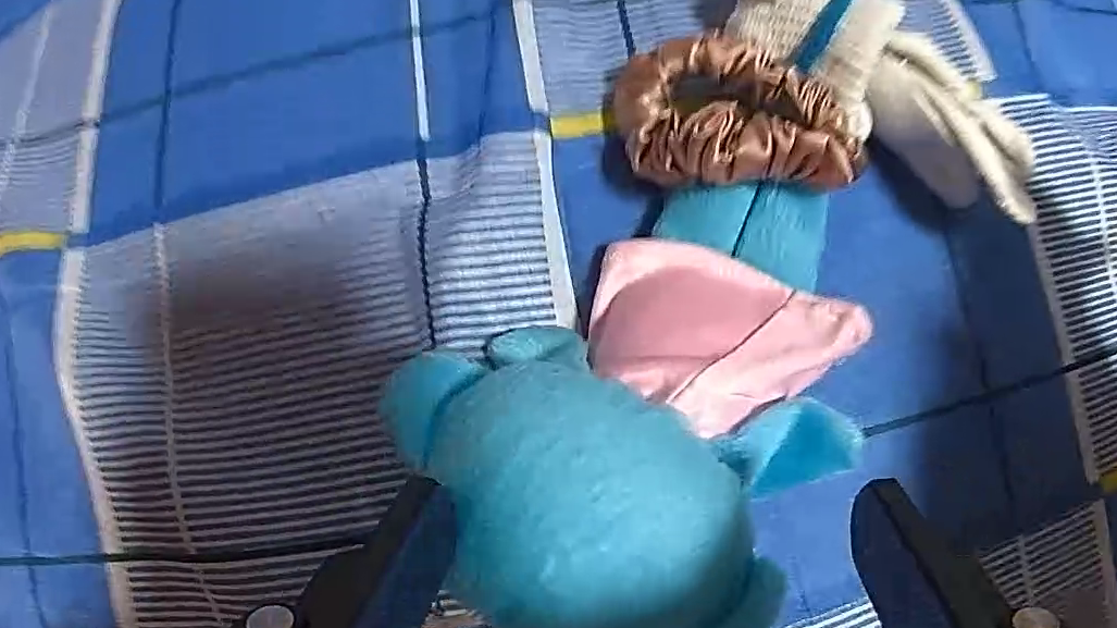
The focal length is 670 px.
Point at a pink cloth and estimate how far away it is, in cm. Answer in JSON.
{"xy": [686, 323], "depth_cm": 16.2}
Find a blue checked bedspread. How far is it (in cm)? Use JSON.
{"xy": [215, 24], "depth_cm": 19.6}
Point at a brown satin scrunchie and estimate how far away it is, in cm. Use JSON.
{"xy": [698, 107], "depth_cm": 18.2}
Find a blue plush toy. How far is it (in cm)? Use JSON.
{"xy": [608, 550], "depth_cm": 11.3}
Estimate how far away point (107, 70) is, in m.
0.185
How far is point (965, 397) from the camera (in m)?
0.205
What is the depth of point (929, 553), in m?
0.084
